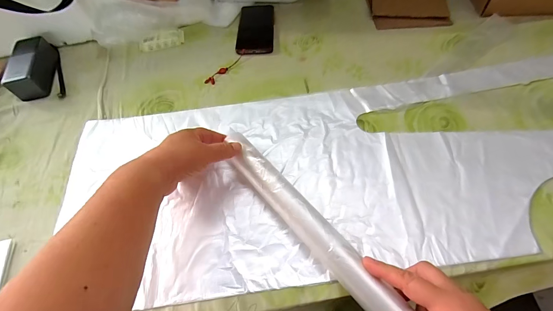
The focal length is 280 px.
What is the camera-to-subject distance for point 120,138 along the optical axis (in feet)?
1.56

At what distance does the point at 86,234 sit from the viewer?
0.24 m

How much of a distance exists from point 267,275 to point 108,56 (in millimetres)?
542

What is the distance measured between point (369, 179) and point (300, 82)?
0.22m

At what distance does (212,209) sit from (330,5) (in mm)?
521

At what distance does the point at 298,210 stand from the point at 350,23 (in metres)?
0.45

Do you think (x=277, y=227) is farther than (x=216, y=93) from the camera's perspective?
No

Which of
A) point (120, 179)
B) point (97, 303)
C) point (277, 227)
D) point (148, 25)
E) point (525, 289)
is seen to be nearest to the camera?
point (97, 303)

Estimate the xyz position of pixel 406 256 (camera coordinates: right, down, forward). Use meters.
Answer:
(0.161, 0.125, 0.347)

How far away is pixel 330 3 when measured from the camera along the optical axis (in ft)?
2.09

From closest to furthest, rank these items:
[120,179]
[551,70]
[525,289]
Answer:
[120,179], [525,289], [551,70]

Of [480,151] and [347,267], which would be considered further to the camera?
[480,151]

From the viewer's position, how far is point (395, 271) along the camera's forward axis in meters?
0.29

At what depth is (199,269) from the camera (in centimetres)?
36.1

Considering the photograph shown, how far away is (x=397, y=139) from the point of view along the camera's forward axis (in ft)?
1.44

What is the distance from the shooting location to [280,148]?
447mm

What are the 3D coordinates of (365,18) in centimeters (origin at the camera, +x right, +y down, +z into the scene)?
(19.2, -29.7, 60.8)

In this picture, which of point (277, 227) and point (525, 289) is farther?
point (525, 289)

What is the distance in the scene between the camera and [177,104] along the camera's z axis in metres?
0.51

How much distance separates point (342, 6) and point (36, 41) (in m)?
0.64

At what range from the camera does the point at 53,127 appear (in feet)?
1.62

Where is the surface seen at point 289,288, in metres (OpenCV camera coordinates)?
(0.015, 0.162, 0.340)

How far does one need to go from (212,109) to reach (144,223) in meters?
0.26
